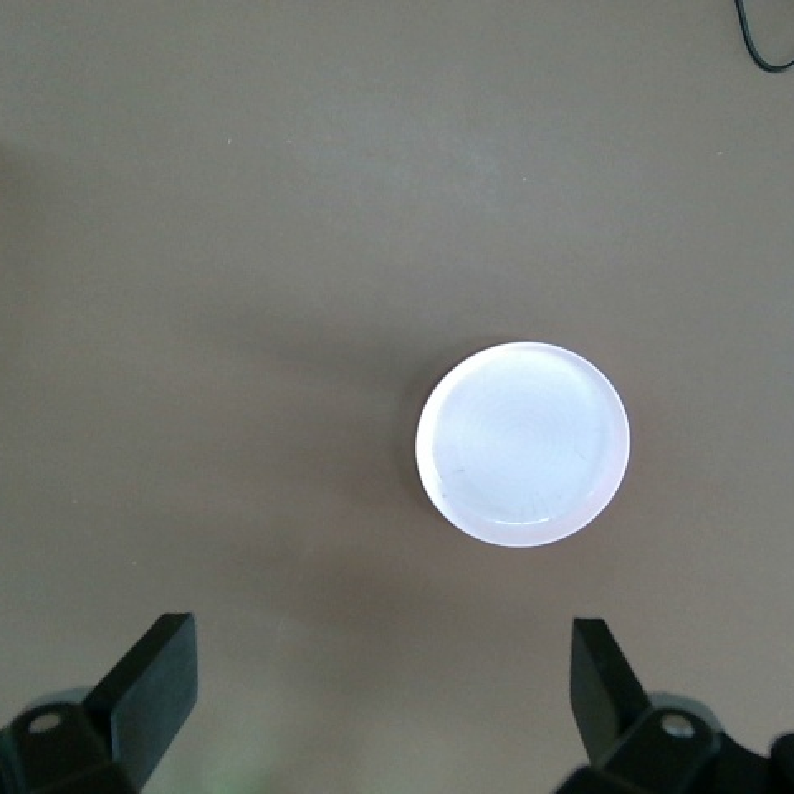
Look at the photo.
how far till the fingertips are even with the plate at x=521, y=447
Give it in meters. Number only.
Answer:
0.406
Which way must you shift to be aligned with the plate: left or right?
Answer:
right
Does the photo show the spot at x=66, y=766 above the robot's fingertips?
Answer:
no
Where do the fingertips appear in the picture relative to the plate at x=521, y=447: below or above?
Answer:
below
